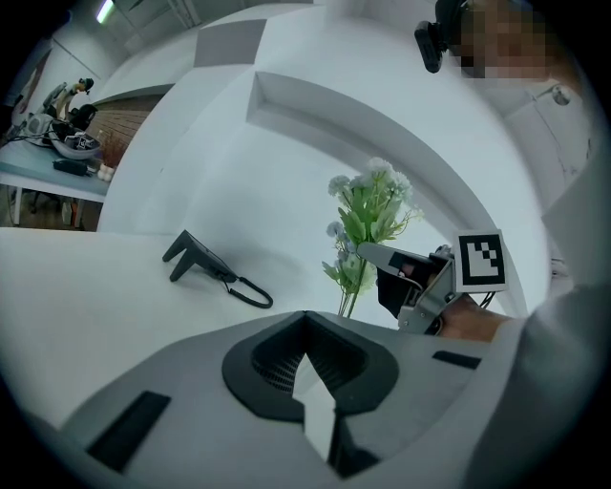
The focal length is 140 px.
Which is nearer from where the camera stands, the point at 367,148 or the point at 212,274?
the point at 212,274

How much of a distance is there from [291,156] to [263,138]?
0.149m

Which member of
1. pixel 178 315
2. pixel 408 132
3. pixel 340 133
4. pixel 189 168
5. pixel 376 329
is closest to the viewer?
pixel 376 329

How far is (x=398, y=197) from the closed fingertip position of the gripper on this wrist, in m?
0.210

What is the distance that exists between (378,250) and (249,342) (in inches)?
6.91

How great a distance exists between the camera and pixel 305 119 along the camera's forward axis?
49.5 cm

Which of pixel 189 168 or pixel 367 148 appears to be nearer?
pixel 189 168

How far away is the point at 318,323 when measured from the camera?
87 millimetres

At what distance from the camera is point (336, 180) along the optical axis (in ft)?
0.801

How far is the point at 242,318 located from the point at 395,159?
775 millimetres

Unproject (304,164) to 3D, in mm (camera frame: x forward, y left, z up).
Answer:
(496, 1, 287)

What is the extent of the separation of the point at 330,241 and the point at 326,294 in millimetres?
192

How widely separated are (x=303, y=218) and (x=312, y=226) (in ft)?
0.146

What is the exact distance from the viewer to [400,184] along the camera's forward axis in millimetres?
194

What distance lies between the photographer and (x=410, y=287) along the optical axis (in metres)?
0.147

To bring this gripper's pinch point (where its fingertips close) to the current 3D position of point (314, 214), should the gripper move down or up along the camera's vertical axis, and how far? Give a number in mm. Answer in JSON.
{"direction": "up", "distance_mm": 150}

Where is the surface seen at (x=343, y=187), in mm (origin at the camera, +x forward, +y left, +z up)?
(240, -68, 96)

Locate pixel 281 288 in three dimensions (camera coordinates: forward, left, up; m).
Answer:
(0.490, 0.082, -0.166)

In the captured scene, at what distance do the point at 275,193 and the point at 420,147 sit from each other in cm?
54.5

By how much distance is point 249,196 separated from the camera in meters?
0.493

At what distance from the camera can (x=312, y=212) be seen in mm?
495

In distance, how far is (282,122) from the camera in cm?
49.5

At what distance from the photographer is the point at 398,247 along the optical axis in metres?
0.499

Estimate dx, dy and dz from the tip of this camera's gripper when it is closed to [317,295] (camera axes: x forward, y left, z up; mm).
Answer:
(383, -38, -138)

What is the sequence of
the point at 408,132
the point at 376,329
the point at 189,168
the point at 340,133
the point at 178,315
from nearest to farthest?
the point at 376,329, the point at 178,315, the point at 408,132, the point at 189,168, the point at 340,133

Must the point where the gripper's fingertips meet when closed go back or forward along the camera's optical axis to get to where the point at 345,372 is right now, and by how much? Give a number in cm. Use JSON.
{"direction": "back", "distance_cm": 4.6}
